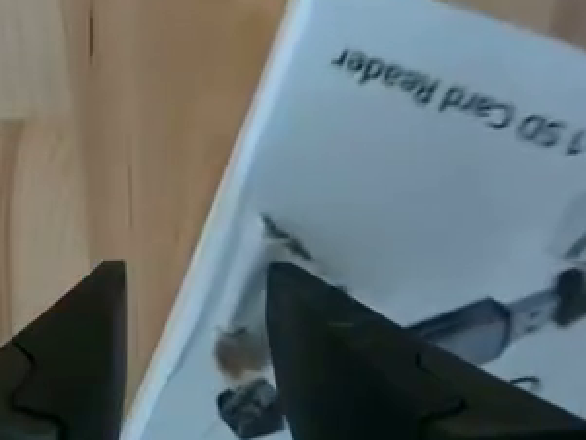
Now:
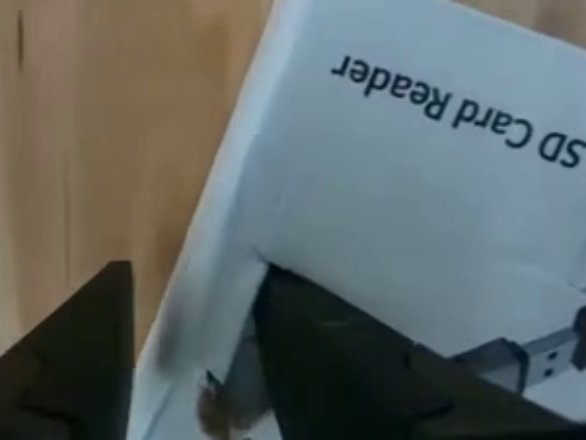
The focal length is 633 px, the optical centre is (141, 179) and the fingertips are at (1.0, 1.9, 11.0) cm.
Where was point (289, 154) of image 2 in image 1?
[296, 136]
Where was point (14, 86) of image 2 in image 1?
[86, 72]
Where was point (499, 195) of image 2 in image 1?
[481, 172]
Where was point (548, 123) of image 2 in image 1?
[528, 107]
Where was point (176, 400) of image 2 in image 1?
[199, 339]
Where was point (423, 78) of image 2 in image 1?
[413, 68]
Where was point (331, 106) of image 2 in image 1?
[332, 93]
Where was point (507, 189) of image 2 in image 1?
[489, 167]
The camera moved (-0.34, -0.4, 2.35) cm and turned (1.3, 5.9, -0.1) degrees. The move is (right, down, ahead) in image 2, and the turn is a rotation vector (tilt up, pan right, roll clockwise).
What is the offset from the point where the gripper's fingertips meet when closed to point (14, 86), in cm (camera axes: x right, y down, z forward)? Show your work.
In image 1: (86, 72)
Lens distortion: small
With the camera's turn undone = (86, 72) rotated by (-1.3, -5.9, 0.1) degrees = (20, 85)
Parallax in x = 20 - 14 = 6 px, too small to triangulate
Estimated depth: about 11.5 cm
Right of the camera = (x - centre x) * depth / focal length = (14 - 141) * 11.5 / 633 = -2.3 cm
Down from the camera = (y - centre y) * depth / focal length = (86 - 179) * 11.5 / 633 = -1.7 cm
From the fingertips = (right, down, depth) - fingertips = (-2.3, -1.7, 11.5) - (1.0, 1.9, 11.0) = (-3.3, -3.6, 0.5) cm
Would the fingertips close on that exact spot? no
